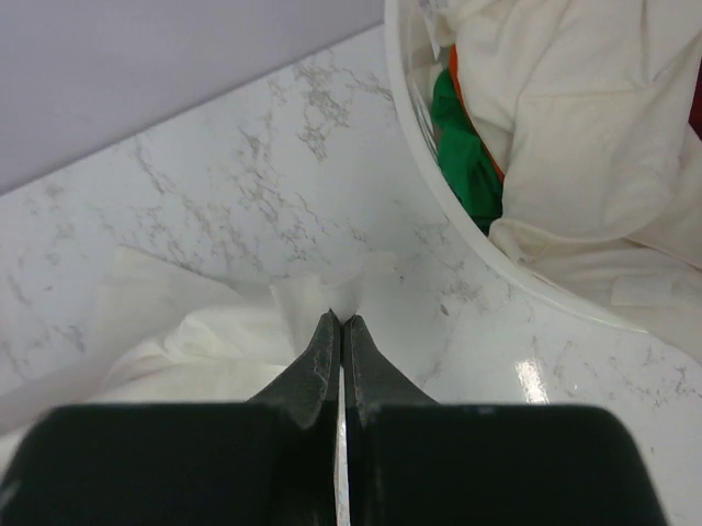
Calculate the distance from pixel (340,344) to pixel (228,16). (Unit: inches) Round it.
roughly 18 inches
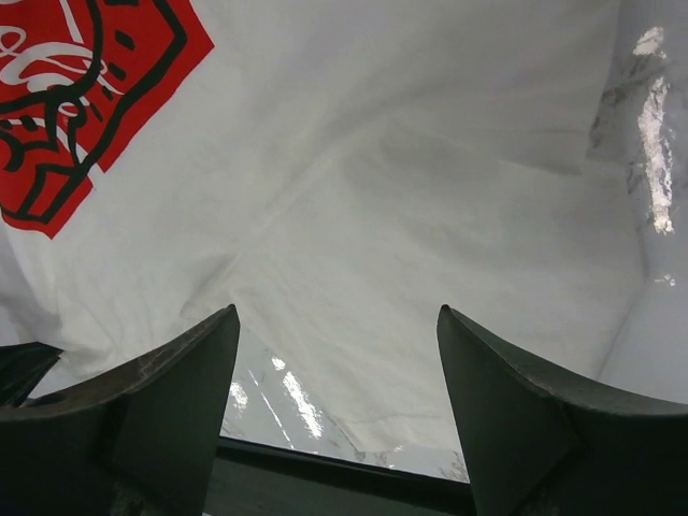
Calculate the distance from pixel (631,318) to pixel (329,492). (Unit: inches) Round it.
roughly 11 inches
